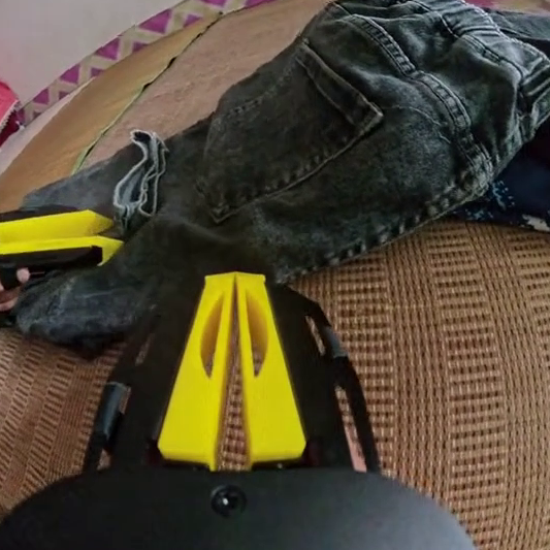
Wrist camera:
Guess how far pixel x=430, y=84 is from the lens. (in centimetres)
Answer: 23.1
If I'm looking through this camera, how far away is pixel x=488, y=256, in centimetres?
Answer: 27.1
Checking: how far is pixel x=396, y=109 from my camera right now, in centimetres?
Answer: 24.3
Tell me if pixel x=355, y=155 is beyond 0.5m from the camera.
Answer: No.
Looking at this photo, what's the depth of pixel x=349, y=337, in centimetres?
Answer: 27.0
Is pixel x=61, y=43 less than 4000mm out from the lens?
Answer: Yes.
